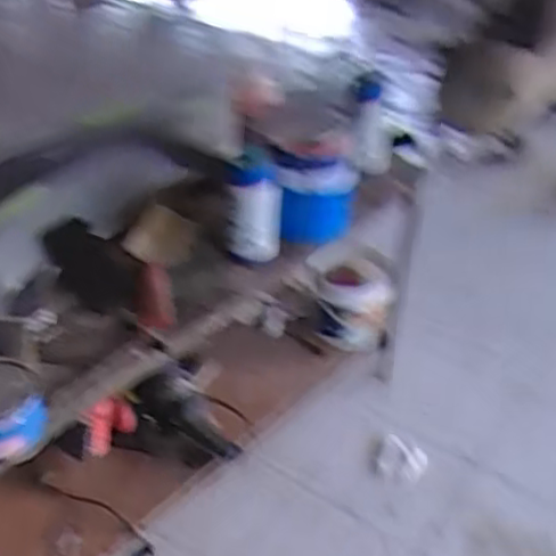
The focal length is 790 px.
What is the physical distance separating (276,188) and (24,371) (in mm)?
546

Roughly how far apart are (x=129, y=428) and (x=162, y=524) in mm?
210

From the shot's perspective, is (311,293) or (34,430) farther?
(311,293)

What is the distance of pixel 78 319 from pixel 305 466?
27.78 inches

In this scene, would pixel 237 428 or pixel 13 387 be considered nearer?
pixel 13 387

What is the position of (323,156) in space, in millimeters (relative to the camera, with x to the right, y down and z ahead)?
(75, -203, 1345)

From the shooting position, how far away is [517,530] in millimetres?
1686

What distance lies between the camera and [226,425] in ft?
5.42

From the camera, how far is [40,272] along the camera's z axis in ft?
4.18

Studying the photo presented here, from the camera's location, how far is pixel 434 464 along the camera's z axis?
1.81 m

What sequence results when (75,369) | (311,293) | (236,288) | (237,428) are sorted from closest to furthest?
(75,369)
(236,288)
(237,428)
(311,293)

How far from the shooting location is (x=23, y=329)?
3.665 feet

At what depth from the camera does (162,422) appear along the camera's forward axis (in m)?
1.63

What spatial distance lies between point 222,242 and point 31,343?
0.39m

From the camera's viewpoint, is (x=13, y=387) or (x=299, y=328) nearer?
(x=13, y=387)

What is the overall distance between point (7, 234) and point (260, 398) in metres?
0.73

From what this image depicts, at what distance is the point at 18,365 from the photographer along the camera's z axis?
1.07 meters

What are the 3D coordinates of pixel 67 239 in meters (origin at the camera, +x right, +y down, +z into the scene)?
(-0.352, -0.064, 1.316)

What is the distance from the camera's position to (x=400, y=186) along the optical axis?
5.352ft

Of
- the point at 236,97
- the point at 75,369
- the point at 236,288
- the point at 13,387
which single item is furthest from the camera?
the point at 236,97

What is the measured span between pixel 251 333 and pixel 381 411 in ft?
1.20

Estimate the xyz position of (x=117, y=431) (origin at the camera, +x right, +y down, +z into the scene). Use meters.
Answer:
(-0.336, 0.321, 1.630)

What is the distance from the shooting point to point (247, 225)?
1.35 meters
